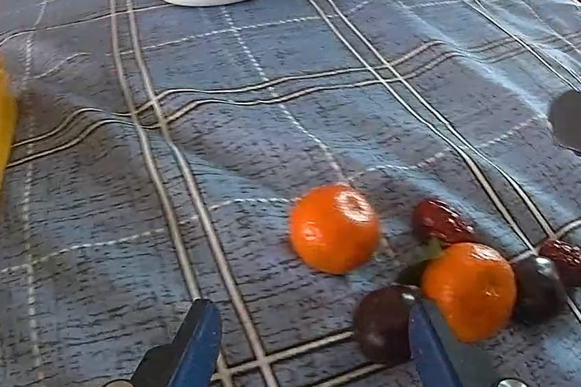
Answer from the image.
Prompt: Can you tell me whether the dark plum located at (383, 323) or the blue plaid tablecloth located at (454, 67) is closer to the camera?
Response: The dark plum.

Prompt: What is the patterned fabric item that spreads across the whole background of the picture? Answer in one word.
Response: Tablecloth

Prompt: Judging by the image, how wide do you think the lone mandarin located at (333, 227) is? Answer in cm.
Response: 3.3 centimetres.

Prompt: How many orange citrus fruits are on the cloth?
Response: There are two orange citrus fruits on the cloth.

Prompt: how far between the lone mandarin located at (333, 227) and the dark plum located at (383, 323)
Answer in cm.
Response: 3.9 centimetres.

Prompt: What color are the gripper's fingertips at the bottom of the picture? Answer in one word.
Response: Blue

